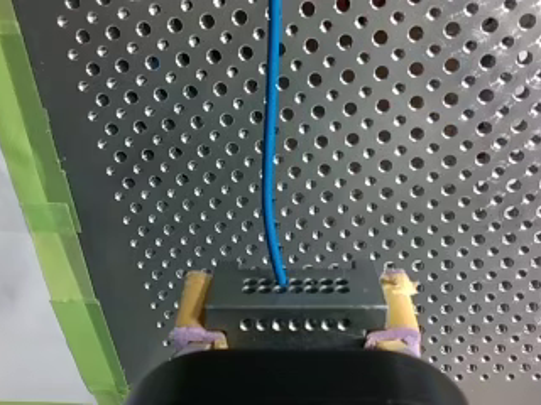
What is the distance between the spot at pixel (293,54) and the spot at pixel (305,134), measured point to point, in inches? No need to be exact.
It comes to 2 in.

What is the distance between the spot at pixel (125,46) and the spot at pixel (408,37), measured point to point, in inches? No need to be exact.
It comes to 7 in.

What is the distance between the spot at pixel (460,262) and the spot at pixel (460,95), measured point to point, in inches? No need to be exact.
It comes to 5 in.

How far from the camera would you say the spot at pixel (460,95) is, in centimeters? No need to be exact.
Its depth is about 30 cm.

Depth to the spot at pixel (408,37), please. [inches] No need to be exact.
I'd estimate 12 in.

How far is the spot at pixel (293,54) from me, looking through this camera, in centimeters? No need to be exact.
About 31 cm from the camera.

